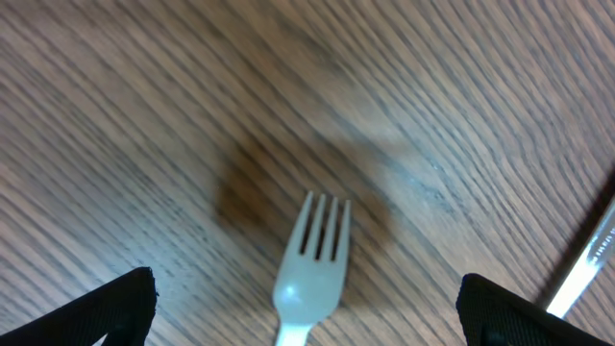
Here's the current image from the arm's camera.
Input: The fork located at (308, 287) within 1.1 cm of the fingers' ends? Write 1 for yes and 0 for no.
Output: 0
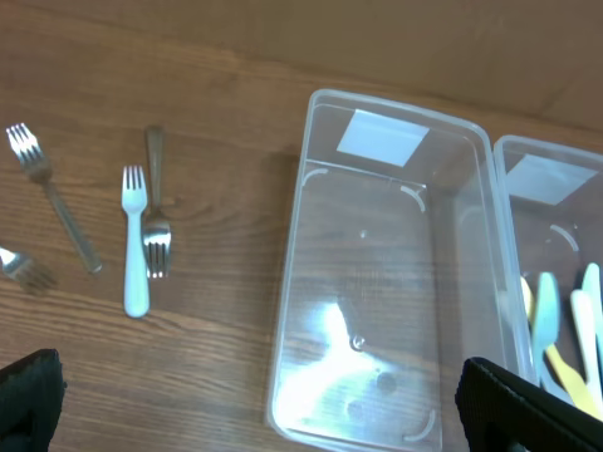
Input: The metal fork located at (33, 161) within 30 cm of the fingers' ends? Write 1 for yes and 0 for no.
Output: 0
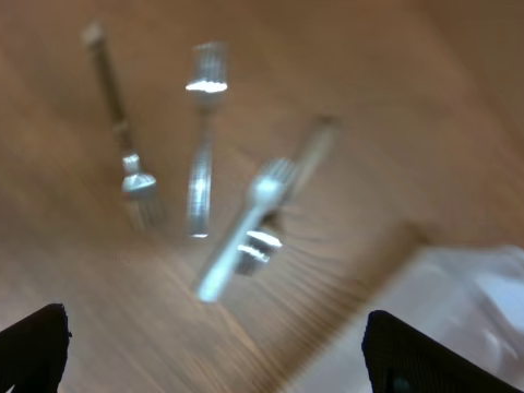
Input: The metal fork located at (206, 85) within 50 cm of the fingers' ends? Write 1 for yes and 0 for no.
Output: 1
